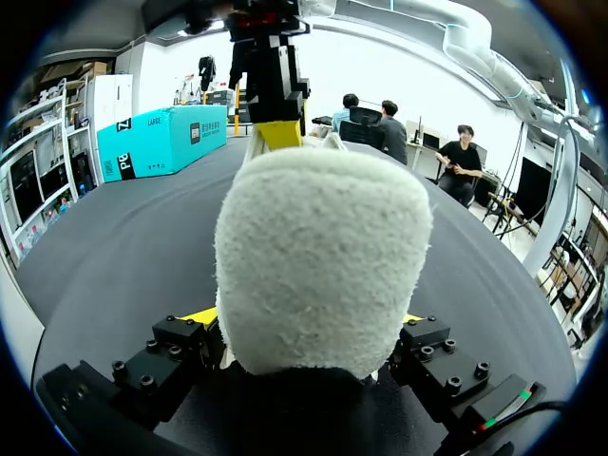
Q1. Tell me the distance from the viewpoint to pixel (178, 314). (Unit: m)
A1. 0.117

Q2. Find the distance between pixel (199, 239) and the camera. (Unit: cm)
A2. 19.2

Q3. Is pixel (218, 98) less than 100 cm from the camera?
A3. no

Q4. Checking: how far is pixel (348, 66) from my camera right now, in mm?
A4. 2260

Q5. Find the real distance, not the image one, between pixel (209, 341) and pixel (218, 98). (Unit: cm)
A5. 302.0

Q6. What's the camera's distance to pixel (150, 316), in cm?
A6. 10.8

